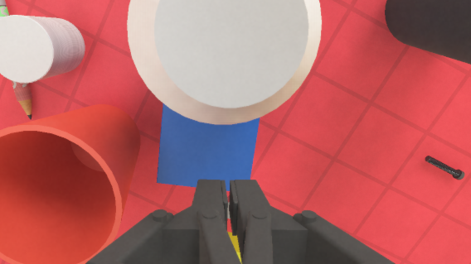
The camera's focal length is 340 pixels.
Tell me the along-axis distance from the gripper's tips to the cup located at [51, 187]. 8.8 centimeters.
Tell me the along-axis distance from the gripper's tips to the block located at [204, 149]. 7.1 centimeters.
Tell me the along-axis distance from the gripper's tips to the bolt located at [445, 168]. 11.6 centimeters.
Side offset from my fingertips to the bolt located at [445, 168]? Right: 17.5 centimeters.
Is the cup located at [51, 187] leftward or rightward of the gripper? Left.
